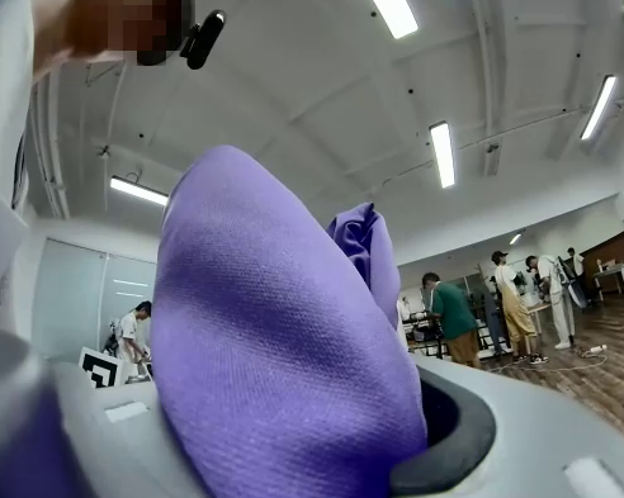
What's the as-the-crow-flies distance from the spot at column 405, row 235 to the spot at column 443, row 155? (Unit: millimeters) About 2115 mm
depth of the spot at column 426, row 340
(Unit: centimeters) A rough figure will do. About 201 cm
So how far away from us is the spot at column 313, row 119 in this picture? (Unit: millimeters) About 2319 mm
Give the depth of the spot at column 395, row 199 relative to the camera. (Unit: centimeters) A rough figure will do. About 395 cm
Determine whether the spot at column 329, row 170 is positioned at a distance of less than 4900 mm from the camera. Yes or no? Yes
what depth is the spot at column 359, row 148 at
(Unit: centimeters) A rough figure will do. About 277 cm
